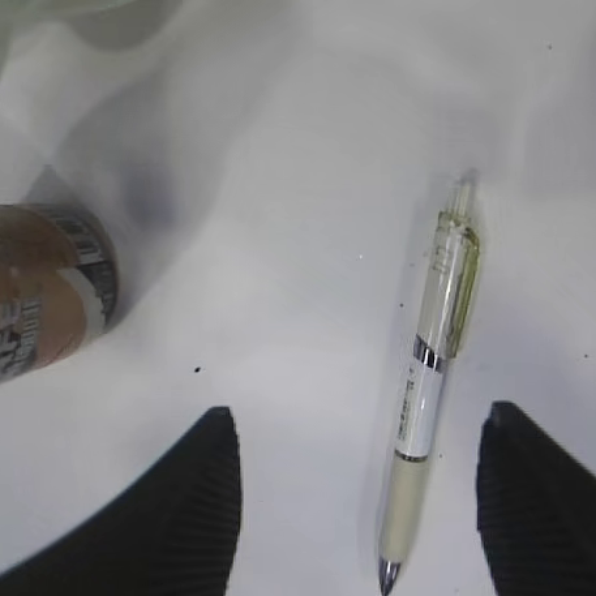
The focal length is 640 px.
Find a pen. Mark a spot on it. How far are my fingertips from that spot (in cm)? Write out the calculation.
Where the fingertips would meet: at (353, 422), depth ≈ 12.1 cm
Pen: at (434, 373), depth ≈ 21.6 cm
Ahead = object depth - fingertip depth = 21.6 - 12.1 = 9.5 cm
Right of the fingertips ≈ 2.7 cm
Down from the fingertips ≈ 0.4 cm
Distance = √(ahead² + right² + down²) = √(9.5² + 2.7² + 0.4²) = 9.9 cm
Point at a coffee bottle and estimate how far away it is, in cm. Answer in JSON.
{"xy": [18, 313], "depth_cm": 18.6}
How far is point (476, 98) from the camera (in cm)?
21.0
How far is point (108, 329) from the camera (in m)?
0.246
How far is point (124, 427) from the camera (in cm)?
25.3
